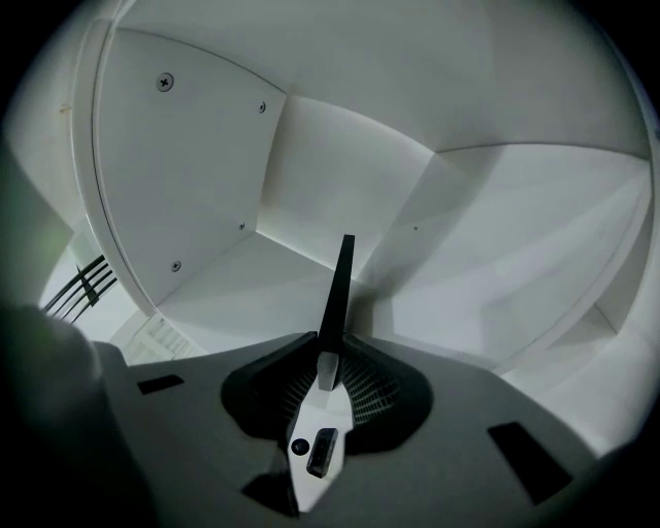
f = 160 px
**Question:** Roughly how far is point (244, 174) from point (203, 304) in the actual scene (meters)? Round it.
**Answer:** Looks like 0.18m.

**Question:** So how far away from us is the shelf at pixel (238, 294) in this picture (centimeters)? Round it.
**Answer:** 19cm from the camera.

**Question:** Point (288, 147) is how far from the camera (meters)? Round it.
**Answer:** The camera is 0.22m from point (288, 147).

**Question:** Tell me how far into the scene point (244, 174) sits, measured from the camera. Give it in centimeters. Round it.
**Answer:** 19cm.

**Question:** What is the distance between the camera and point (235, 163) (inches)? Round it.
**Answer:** Maybe 6in.

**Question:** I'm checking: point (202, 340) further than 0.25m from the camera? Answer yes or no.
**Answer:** No.

